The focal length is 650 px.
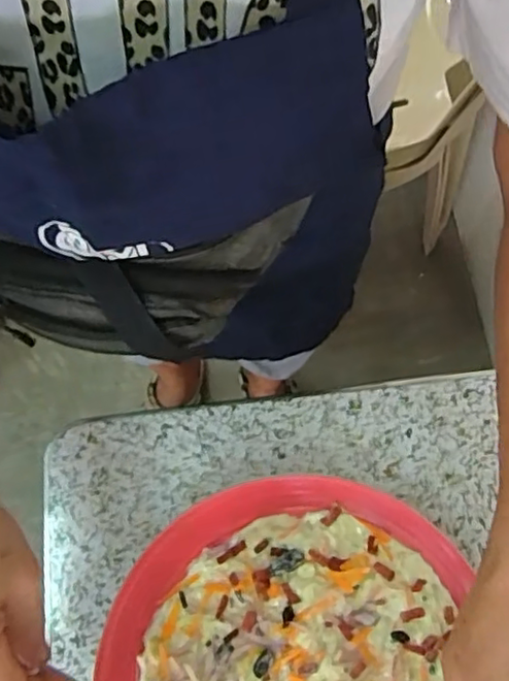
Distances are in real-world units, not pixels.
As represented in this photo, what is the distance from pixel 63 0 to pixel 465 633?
1.079ft

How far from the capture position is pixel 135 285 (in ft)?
1.282

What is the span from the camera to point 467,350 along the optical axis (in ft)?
3.892

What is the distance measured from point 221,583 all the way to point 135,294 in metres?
0.204

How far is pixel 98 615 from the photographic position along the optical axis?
0.456m

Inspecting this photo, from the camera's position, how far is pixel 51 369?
4.123 ft

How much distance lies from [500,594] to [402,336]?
876 mm

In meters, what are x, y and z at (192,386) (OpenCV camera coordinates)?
(-0.113, 0.086, 1.187)

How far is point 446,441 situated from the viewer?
1.586ft

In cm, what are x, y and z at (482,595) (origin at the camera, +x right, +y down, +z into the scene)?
(11.5, 12.8, 31.9)

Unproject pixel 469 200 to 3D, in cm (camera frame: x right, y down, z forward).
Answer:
(43.1, -27.7, 129.8)

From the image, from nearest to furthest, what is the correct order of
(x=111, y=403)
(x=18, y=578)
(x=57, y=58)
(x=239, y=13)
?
(x=239, y=13) < (x=57, y=58) < (x=18, y=578) < (x=111, y=403)

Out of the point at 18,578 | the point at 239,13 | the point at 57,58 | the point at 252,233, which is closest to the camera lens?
the point at 239,13

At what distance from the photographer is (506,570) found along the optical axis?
0.312 meters

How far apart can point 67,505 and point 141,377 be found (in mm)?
745

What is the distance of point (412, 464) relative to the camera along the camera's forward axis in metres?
0.480

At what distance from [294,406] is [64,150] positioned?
1.074ft

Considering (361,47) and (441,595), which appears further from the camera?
(441,595)

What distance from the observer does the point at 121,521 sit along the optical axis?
47.8cm

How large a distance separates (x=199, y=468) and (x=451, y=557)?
0.625 ft

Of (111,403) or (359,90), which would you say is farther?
(111,403)

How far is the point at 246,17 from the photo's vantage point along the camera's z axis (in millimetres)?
206

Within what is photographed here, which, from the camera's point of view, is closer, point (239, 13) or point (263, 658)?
point (239, 13)
